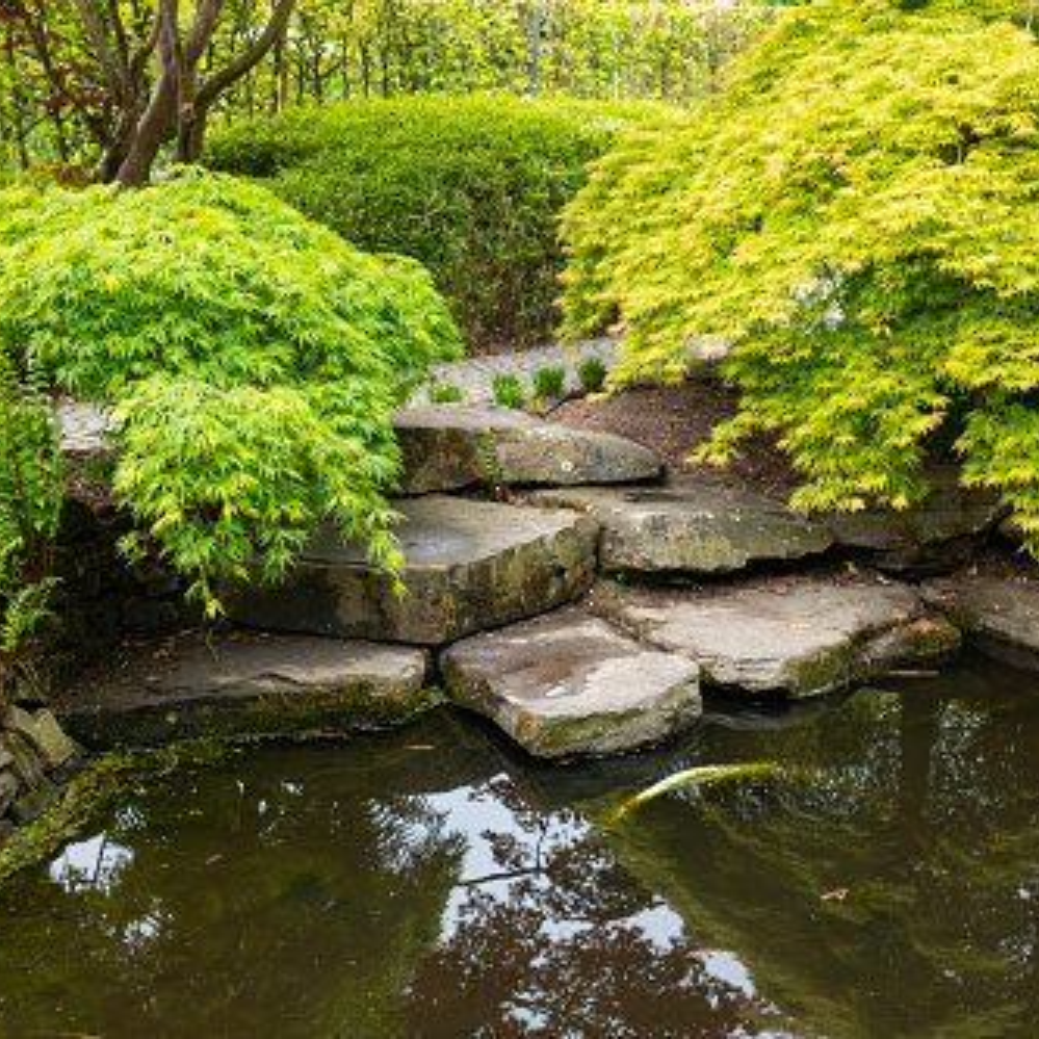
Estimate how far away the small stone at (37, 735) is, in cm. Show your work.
Endpoints: (12, 704), (73, 759)
Physical size ≈ 25.8 cm
Apparent size = √((73 - 12)² + (759 - 704)²) = 82 px
Focal length ≈ 1160 px
Depth = focal length × physical size / apparent size = 1160 × 25.8 / 82 = 365.0 cm
